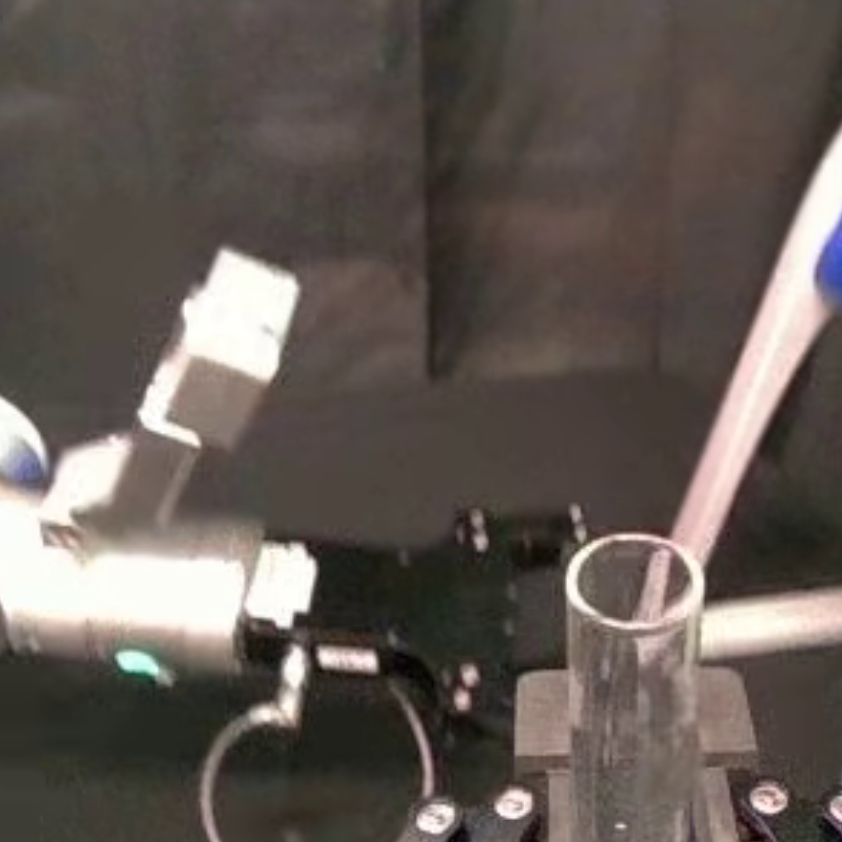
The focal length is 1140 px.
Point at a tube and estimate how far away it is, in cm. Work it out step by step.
Pixel: (633, 584)
Edge pixels: (573, 737), (696, 737)
Size in the image = 696 − 573 = 123 px
Actual size ≈ 1.5 cm
Depth = focal length × actual size ÷ size in the image = 1140 × 1.5 ÷ 123 = 13.9 cm
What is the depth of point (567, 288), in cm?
87.9
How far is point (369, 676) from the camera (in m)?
0.412
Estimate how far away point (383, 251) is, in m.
0.818
